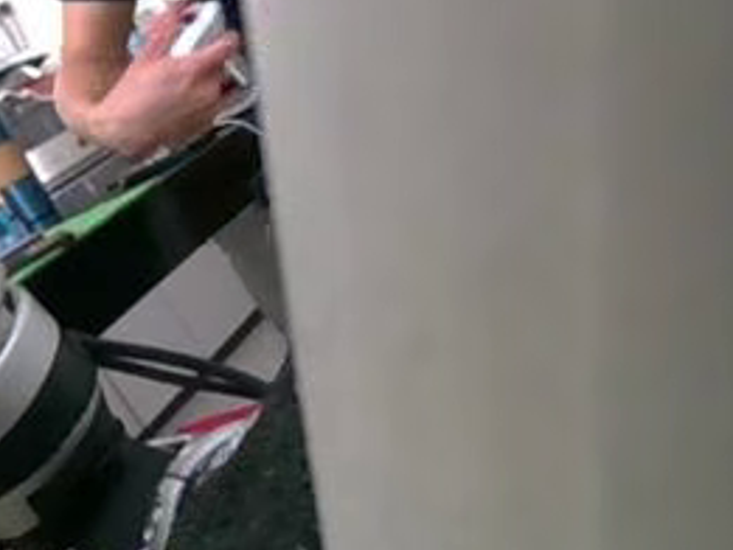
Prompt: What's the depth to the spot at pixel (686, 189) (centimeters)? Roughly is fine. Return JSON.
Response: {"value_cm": 4}

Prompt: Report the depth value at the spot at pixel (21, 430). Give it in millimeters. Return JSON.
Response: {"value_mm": 353}

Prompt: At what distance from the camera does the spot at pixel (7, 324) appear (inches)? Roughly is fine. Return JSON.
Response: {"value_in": 14}

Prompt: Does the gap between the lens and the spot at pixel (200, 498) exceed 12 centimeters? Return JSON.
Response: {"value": false}

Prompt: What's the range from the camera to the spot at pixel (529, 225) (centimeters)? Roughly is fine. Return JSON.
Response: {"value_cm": 4}

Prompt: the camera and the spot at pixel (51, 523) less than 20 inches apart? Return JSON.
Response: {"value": true}

